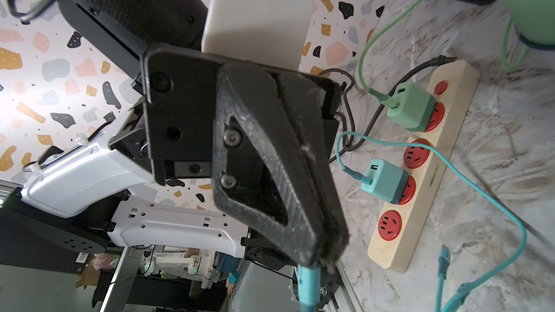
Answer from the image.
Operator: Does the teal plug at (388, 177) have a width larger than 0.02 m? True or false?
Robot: true
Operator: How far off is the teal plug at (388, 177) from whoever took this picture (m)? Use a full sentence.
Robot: The distance between the camera and the teal plug at (388, 177) comes out to 0.280 m.
